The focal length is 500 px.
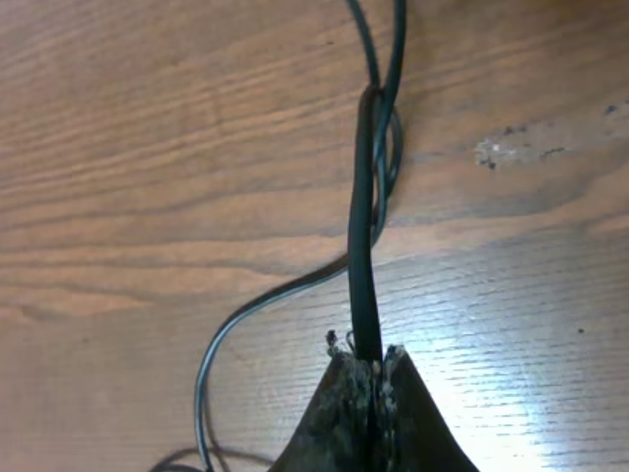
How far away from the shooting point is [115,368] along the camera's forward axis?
327 millimetres

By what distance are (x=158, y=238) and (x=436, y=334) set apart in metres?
0.167

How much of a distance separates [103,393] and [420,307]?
0.218 meters

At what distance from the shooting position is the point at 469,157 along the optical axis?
8.82 inches

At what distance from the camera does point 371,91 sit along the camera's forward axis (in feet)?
0.765

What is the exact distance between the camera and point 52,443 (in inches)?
14.19

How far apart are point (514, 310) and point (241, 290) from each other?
14.6 centimetres

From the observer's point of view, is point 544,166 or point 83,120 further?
point 83,120

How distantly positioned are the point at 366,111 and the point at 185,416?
0.695ft

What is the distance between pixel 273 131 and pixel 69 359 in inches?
8.22

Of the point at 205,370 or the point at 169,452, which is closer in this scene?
the point at 205,370

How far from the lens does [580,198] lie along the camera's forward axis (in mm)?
209

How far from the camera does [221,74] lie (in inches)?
10.44

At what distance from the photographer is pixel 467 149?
0.224m

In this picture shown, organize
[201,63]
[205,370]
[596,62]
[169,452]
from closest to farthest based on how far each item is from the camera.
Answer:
[596,62] < [201,63] < [205,370] < [169,452]

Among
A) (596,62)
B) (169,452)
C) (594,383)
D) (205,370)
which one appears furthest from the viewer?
(169,452)

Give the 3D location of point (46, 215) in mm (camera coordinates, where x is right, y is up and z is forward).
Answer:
(-167, 13, 328)

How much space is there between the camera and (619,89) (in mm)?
196

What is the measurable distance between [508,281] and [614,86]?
0.316 feet

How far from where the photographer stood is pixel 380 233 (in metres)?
0.246

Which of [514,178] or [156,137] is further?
[156,137]

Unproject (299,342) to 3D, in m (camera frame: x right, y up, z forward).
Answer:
(-0.007, -0.058, 0.274)

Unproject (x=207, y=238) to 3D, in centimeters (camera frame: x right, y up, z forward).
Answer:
(-5.9, -0.1, 28.5)
